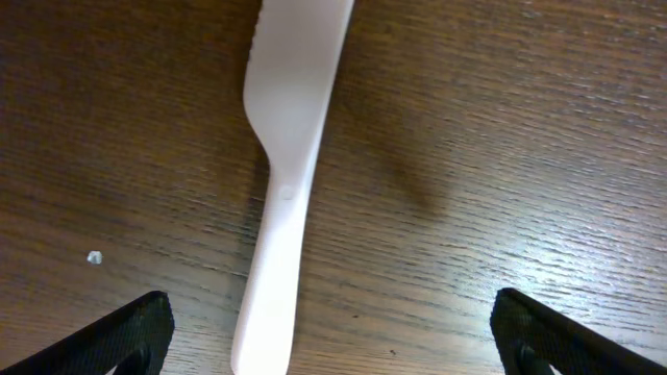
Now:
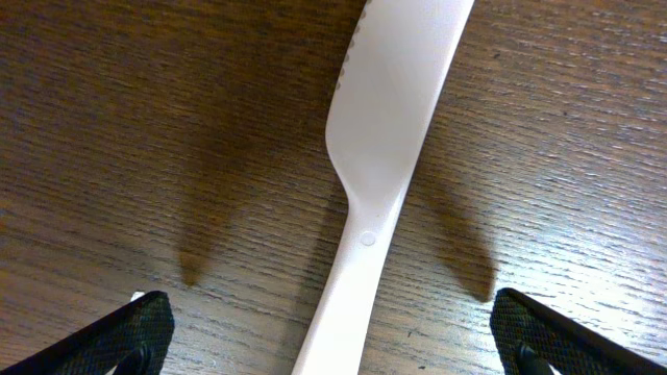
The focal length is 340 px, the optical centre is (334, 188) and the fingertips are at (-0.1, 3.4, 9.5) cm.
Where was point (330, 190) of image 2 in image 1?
[256, 153]
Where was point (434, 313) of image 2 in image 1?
[360, 265]
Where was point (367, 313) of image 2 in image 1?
[295, 273]
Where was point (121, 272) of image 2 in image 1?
[77, 233]
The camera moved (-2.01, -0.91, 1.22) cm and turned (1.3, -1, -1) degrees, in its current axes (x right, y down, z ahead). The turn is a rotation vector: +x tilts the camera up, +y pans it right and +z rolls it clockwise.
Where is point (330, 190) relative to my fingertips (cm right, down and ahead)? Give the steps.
In image 1: (256, 153)
Lens distortion: small
Corrected for the turn = (256, 153) rotated by (-1.3, 1, 1) degrees = (263, 160)
Parallax in x = 263 - 330 = -67 px
Pixels from centre = 263 - 334 = -71 px
Depth = (focal length · move right - pixels from centre · move ahead) / parallax = (340 · (-2.01) - (-71) · 1.22) / (-67) = (-683.4 - (-86.62)) / (-67) = -596.78 / (-67) = 8.9 cm
Right of the camera = (x - centre x) · depth / focal length = (330 - 334) · 8.9 / 340 = -0.1 cm
Down from the camera = (y - centre y) · depth / focal length = (190 - 188) · 8.9 / 340 = 0.1 cm
From the fingertips = (right, down, depth) - fingertips = (-0.1, 0.1, 8.9) - (-0.1, 3.4, 9.5) = (0.0, -3.3, -0.6) cm
Would closing now pinch that exact spot? no
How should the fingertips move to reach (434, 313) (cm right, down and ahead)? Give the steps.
In image 1: (360, 265)
Lens distortion: small
Corrected for the turn = (360, 265) rotated by (-1.3, 1, 1) degrees = (365, 274)
Parallax in x = 365 - 434 = -69 px
Pixels from centre = 365 - 334 = 31 px
Depth = (focal length · move right - pixels from centre · move ahead) / parallax = (340 · (-2.01) - 31 · 1.22) / (-69) = (-683.4 - 37.82) / (-69) = -721.22 / (-69) = 10.5 cm
Right of the camera = (x - centre x) · depth / focal length = (434 - 334) · 10.5 / 340 = 3.1 cm
Down from the camera = (y - centre y) · depth / focal length = (313 - 188) · 10.5 / 340 = 3.9 cm
From the fingertips = (right, down, depth) - fingertips = (3.1, 3.9, 10.5) - (-0.1, 3.4, 9.5) = (3.2, 0.5, 1.0) cm
Would closing now pinch that exact spot? maybe
